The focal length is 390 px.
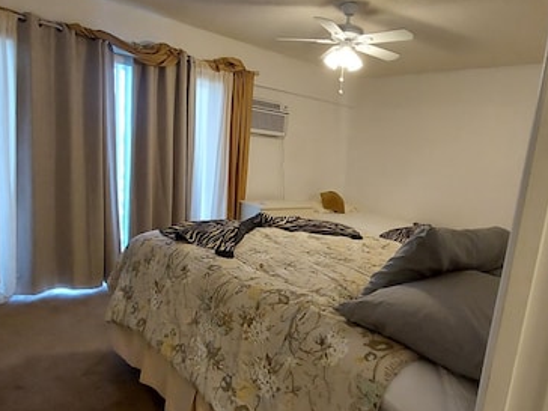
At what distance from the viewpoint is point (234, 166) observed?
4.12m

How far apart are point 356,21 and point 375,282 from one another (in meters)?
2.51

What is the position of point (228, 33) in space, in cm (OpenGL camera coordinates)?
(-42, 162, -387)

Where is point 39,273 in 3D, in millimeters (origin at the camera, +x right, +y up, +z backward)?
(-1805, -537, -3136)

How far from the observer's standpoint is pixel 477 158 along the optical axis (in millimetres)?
4099

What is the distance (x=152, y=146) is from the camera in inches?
139

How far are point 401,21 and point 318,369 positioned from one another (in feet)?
9.27

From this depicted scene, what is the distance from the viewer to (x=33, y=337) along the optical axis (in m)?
2.56

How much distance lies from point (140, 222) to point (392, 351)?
296cm

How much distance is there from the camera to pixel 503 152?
154 inches

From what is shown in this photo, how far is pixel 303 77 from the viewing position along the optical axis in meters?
4.72

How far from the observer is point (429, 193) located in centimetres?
450

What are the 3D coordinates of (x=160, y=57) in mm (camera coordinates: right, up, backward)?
(-940, 1229, -3448)

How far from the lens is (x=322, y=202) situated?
4.85 metres

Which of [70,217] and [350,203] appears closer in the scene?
[70,217]

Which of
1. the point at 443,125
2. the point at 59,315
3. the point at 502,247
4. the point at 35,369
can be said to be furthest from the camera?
the point at 443,125

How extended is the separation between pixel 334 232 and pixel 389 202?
2.43m

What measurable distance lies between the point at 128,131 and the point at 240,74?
1.25 metres

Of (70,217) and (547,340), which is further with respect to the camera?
(70,217)

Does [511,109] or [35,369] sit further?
[511,109]

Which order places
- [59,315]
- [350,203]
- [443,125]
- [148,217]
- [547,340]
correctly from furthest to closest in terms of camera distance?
1. [350,203]
2. [443,125]
3. [148,217]
4. [59,315]
5. [547,340]

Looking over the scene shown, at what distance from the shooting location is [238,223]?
2.44m

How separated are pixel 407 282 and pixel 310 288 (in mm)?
402
